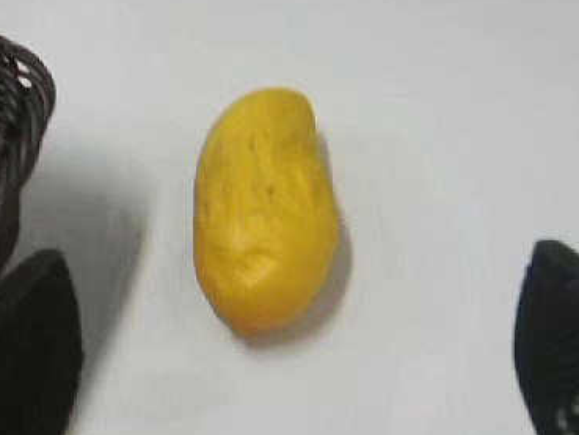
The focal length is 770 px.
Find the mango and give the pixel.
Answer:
(264, 208)

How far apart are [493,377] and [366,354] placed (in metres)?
0.053

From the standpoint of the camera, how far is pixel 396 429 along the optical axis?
1.025ft

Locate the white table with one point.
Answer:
(512, 69)

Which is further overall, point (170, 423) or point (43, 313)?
point (170, 423)

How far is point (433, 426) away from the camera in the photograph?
1.029 ft

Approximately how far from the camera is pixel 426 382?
0.322 metres

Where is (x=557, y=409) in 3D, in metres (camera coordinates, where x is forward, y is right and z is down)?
(0.108, 0.037, 0.026)

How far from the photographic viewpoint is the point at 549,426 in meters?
0.112

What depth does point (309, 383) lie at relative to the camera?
32.0cm

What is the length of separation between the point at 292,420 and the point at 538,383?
0.685 ft

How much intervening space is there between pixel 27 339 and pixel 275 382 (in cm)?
22.3

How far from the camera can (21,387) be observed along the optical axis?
0.102 metres

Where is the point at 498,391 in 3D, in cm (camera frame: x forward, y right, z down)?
(32.1, 8.5, 7.1)

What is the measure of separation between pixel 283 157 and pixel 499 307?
11.5 centimetres

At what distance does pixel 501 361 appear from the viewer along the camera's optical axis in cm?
32.8

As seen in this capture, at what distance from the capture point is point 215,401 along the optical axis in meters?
0.312
